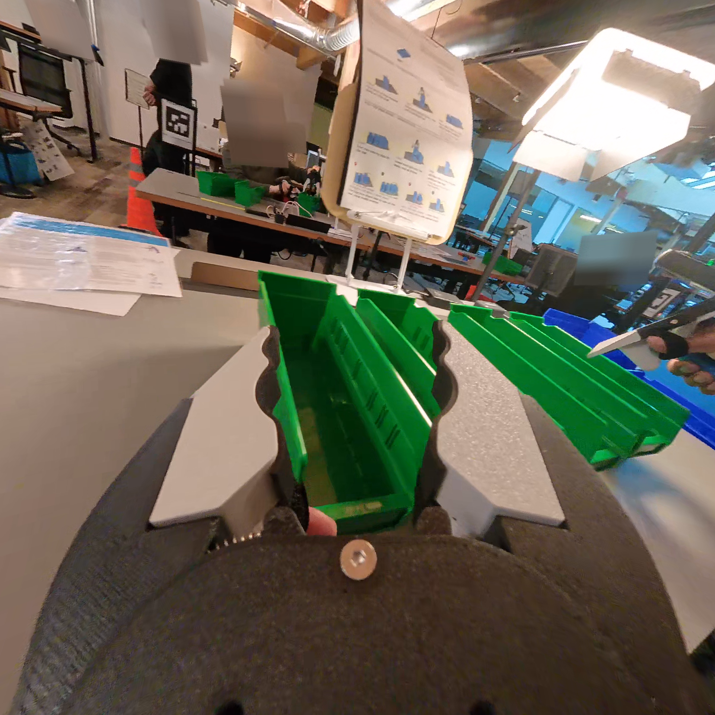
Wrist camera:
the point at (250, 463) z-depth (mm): 71
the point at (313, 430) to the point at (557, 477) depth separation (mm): 251
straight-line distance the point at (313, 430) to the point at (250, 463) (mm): 253
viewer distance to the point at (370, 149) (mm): 603
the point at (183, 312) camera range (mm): 421
